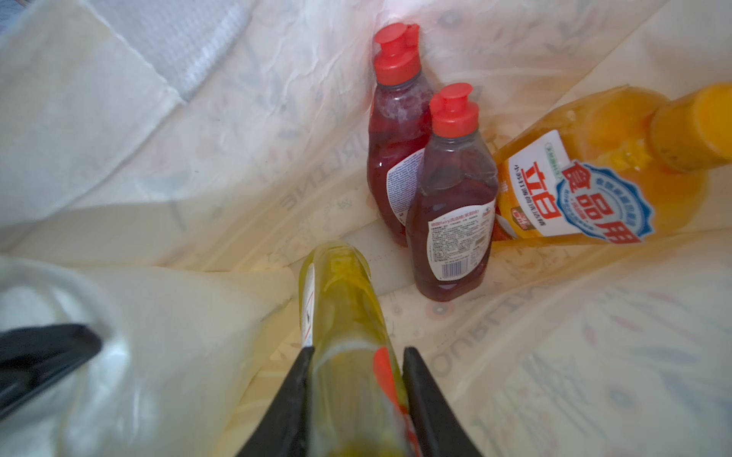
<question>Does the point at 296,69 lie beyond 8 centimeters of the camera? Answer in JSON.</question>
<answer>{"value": true}</answer>
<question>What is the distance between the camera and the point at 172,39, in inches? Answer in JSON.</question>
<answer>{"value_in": 3.0}</answer>
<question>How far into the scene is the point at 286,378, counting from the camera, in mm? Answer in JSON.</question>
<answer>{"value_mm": 77}</answer>
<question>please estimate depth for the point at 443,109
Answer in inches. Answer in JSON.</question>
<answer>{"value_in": 6.1}</answer>
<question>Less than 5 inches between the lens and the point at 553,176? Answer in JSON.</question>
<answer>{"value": false}</answer>
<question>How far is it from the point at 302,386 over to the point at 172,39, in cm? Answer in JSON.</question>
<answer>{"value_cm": 10.4}</answer>
